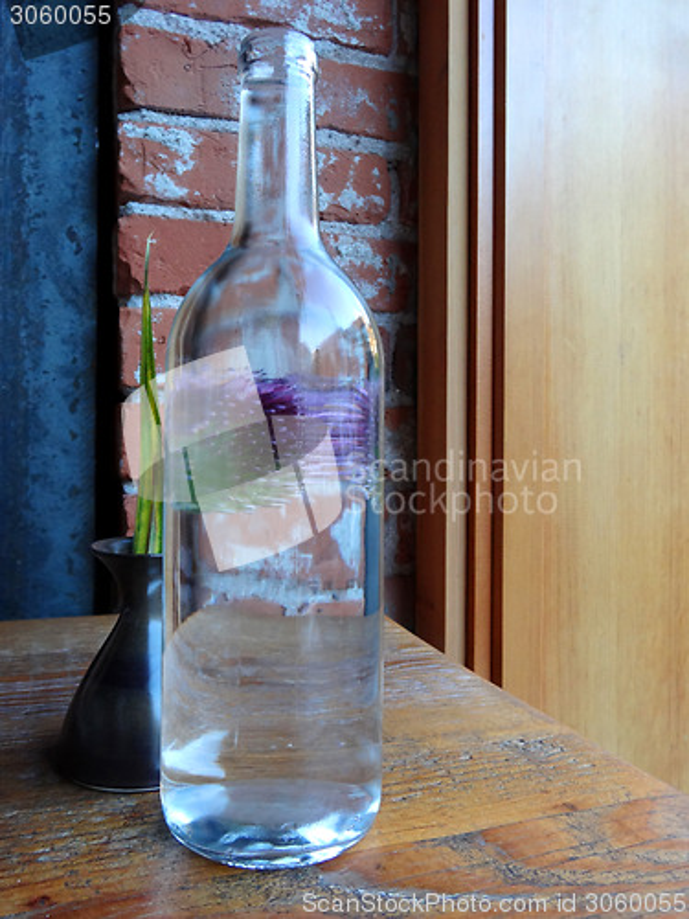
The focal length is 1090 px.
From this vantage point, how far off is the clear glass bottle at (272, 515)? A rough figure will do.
Depth: 394 millimeters.
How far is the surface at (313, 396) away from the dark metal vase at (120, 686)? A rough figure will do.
About 139 millimeters.
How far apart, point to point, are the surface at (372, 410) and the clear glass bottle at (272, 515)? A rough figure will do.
Looks like 54 millimeters.
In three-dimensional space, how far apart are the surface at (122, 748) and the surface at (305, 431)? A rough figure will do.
144 millimeters
